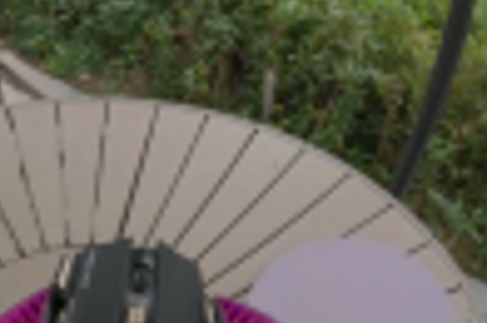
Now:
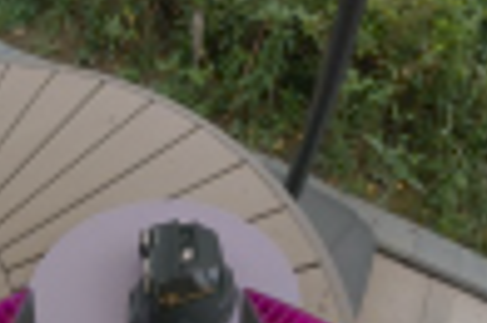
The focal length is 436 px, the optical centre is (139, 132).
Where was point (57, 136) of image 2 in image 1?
[228, 179]
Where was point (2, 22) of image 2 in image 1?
[68, 66]
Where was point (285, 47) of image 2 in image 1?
[355, 106]
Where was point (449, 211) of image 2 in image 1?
out of view
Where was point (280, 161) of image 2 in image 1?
hidden
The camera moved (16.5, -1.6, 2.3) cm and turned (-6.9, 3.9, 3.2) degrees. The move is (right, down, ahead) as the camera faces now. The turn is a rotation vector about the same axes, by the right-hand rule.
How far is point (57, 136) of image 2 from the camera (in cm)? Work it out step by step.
Same point in image 1: (228, 179)
Lens distortion: small
Without the rotation = (228, 179) rotated by (6.9, -3.9, -3.2) degrees = (198, 122)
Shift in x = 198 - 57 = 141 px
Pixels from centre = 198 - 139 = 59 px
Depth = (focal length * move right - pixels from centre * move ahead) / shift = (436 * 16.5 - 59 * 2.3) / 141 = (7194 - 135.7) / 141 = 7058.3 / 141 = 50.1 cm
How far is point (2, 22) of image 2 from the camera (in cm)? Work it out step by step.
Same point in image 1: (68, 66)
Lens distortion: too large to triangulate
Depth by eye ~ 221.3 cm
